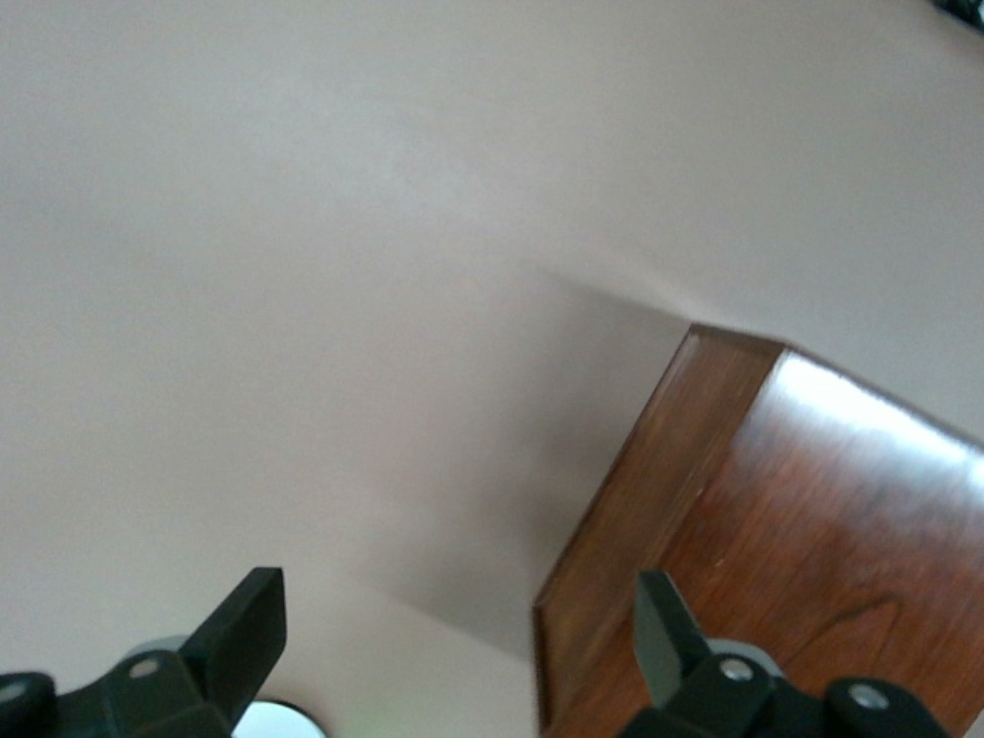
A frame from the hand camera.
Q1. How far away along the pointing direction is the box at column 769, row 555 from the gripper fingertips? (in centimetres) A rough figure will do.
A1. 23cm.

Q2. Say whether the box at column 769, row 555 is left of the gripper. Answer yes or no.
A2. No.

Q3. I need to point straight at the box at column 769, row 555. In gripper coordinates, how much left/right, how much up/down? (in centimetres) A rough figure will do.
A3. Right 20cm / down 8cm.

